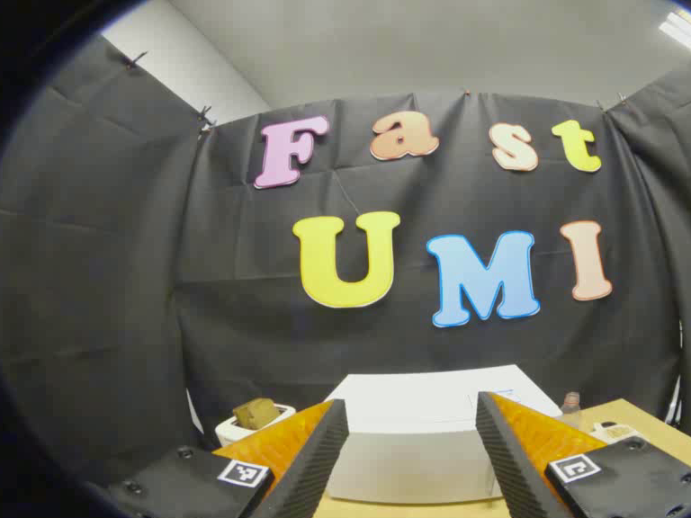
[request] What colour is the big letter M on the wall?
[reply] The letter M is blue.
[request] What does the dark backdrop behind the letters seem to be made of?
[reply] It seems to be made of fabric.
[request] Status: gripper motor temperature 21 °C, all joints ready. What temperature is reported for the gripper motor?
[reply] 21 °C
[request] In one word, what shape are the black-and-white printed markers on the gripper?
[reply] Square
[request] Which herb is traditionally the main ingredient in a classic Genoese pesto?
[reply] Basil
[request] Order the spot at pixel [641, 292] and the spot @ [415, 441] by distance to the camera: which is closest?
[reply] The spot @ [415, 441]
